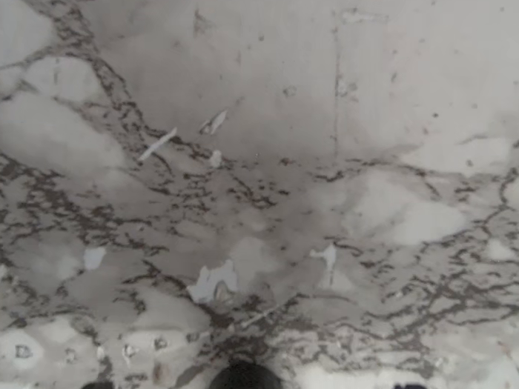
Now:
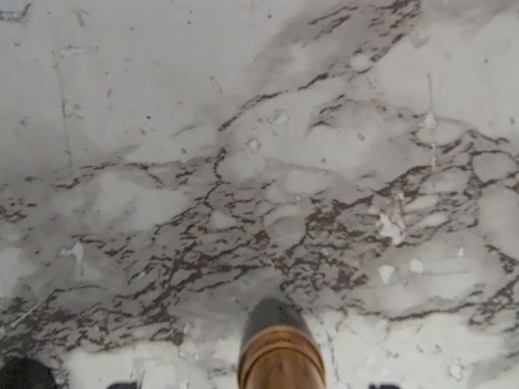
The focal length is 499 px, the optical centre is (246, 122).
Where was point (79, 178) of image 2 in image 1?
[343, 172]
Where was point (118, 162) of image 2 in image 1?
[392, 162]
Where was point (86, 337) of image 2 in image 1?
[325, 352]
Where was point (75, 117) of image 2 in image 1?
[349, 98]
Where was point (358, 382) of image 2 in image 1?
out of view
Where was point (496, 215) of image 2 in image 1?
out of view
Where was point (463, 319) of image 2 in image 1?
out of view
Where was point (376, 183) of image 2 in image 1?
out of view
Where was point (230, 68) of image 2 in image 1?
out of view
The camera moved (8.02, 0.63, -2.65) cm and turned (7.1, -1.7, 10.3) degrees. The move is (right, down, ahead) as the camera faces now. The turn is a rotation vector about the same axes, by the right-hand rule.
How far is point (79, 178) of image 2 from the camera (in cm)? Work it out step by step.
In image 1: (343, 172)
Lens distortion: small
With the camera's turn undone = (343, 172) rotated by (-7.1, 1.7, -10.3) degrees = (374, 216)
Shift in x = 374 - 79 = 295 px
Pixels from centre = 374 - 246 = 128 px
Depth = (focal length · move right - pixels from centre · move ahead) / shift = (499 · 8.02 - 128 · (-2.65)) / 295 = (4001.98 - (-339.2)) / 295 = 4341.18 / 295 = 14.7 cm
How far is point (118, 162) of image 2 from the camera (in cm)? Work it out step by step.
In image 1: (392, 162)
Lens distortion: small
With the camera's turn undone = (392, 162) rotated by (-7.1, 1.7, -10.3) degrees = (421, 197)
Shift in x = 421 - 118 = 303 px
Pixels from centre = 421 - 246 = 175 px
Depth = (focal length · move right - pixels from centre · move ahead) / shift = (499 · 8.02 - 175 · (-2.65)) / 303 = (4001.98 - (-463.75)) / 303 = 4465.73 / 303 = 14.7 cm
